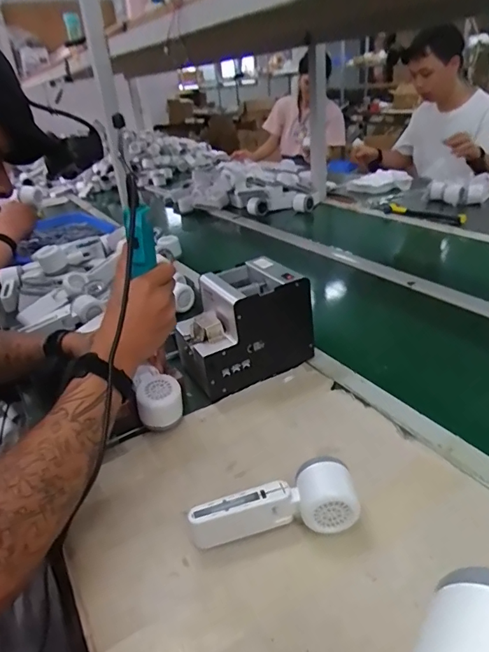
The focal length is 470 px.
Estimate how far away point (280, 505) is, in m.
0.453
